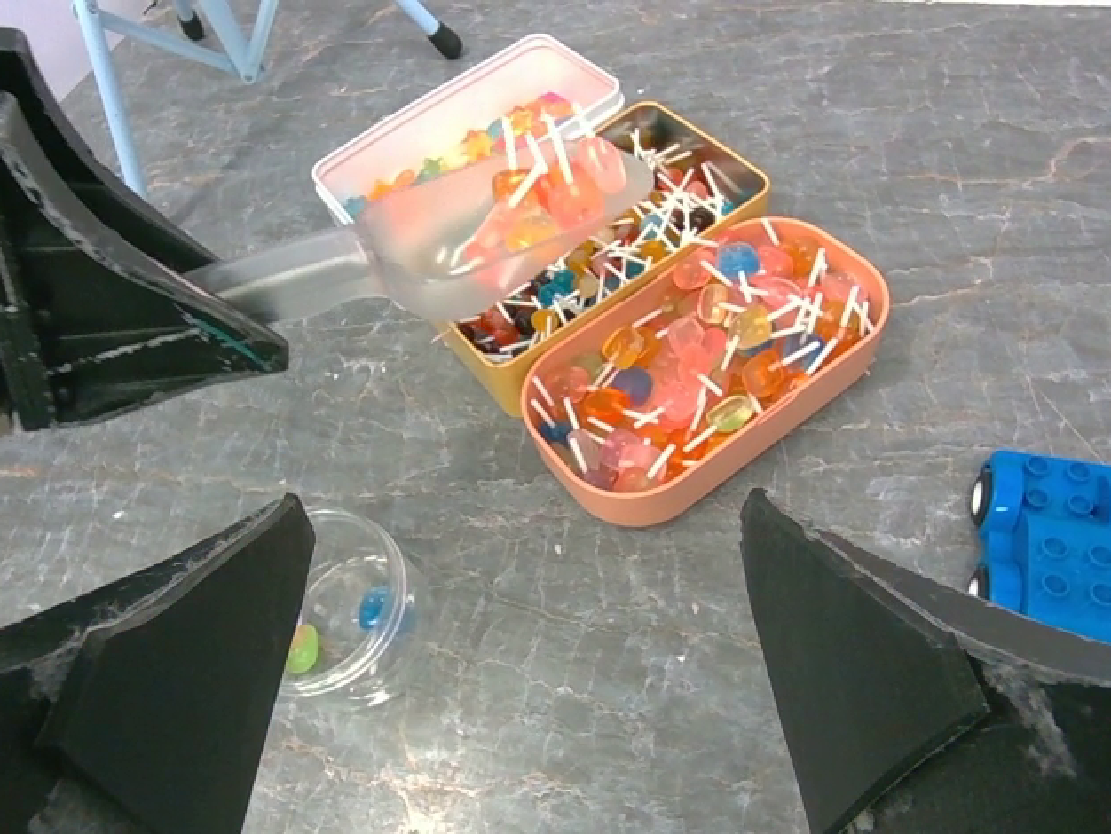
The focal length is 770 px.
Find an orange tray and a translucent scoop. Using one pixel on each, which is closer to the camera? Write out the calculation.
Orange tray: pixel (641, 506), depth ≈ 35.1 cm
Translucent scoop: pixel (448, 243), depth ≈ 28.3 cm
Compare the depths: 28.3 < 35.1
Closer to the camera: translucent scoop
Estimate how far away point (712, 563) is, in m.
0.366
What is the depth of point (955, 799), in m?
0.075
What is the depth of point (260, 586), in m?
0.122
